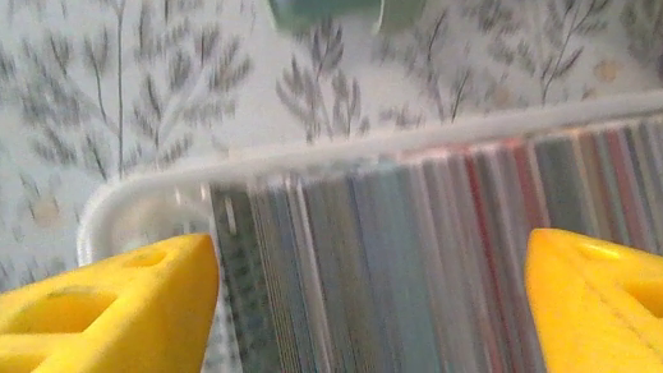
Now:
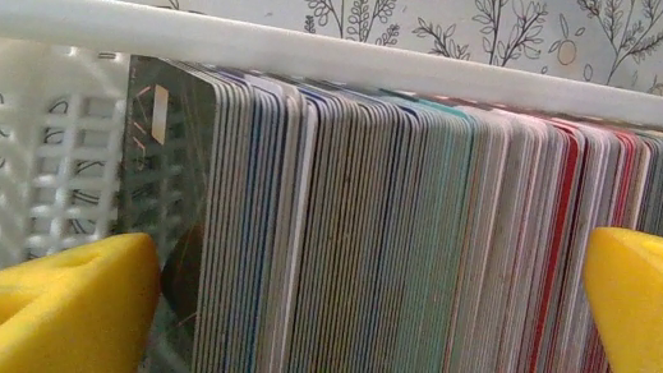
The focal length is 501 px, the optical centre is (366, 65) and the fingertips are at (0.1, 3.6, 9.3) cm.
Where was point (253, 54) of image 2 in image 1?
[268, 169]
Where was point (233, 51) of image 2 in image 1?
[256, 172]
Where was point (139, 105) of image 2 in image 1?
[221, 220]
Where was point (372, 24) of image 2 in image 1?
[350, 123]
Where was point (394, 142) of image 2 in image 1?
[351, 191]
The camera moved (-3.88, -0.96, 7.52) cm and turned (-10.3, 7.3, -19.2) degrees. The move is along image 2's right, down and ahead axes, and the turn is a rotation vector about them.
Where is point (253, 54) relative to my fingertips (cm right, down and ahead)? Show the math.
In image 1: (268, 169)
Lens distortion: small
With the camera's turn undone = (268, 169) rotated by (10.3, -7.3, 19.2) degrees = (188, 32)
Disparity in x = 188 - 253 = -65 px
Pixels from centre = 188 - 366 = -178 px
Depth = (focal length * move right - pixels from centre * move ahead) / disparity = (501 * (-3.88) - (-178) * 7.52) / (-65) = (-1943.88 - (-1338.56)) / (-65) = -605.32 / (-65) = 9.3 cm
Right of the camera = (x - centre x) * depth / focal length = (253 - 366) * 9.3 / 501 = -2.1 cm
Down from the camera = (y - centre y) * depth / focal length = (54 - 65) * 9.3 / 501 = -0.2 cm
From the fingertips = (right, down, depth) - fingertips = (-2.1, -0.2, 9.3) - (0.1, 3.6, 9.3) = (-2.2, -3.8, 0.0) cm
Between the fingers? no
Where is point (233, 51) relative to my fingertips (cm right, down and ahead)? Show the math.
In image 1: (256, 172)
Lens distortion: small
With the camera's turn undone = (256, 172) rotated by (10.3, -7.3, 19.2) degrees = (175, 31)
Disparity in x = 175 - 233 = -58 px
Pixels from centre = 175 - 366 = -191 px
Depth = (focal length * move right - pixels from centre * move ahead) / disparity = (501 * (-3.88) - (-191) * 7.52) / (-58) = (-1943.88 - (-1436.32)) / (-58) = -507.56 / (-58) = 8.8 cm
Right of the camera = (x - centre x) * depth / focal length = (233 - 366) * 8.8 / 501 = -2.3 cm
Down from the camera = (y - centre y) * depth / focal length = (51 - 65) * 8.8 / 501 = -0.2 cm
From the fingertips = (right, down, depth) - fingertips = (-2.3, -0.2, 8.8) - (0.1, 3.6, 9.3) = (-2.4, -3.8, -0.5) cm
Between the fingers? no
